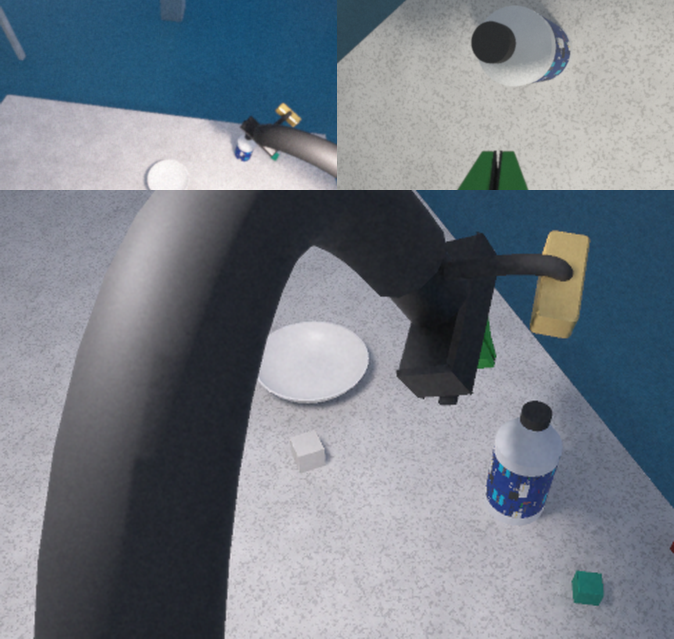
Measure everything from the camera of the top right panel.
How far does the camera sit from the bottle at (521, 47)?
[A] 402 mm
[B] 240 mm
B

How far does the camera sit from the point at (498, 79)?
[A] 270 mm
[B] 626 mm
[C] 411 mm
A

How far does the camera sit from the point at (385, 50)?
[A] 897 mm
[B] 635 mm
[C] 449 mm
C

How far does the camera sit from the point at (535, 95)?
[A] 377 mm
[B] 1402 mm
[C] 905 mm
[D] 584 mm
A

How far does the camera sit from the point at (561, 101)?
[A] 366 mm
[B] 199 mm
A

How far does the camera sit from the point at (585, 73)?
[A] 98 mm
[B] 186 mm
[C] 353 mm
C

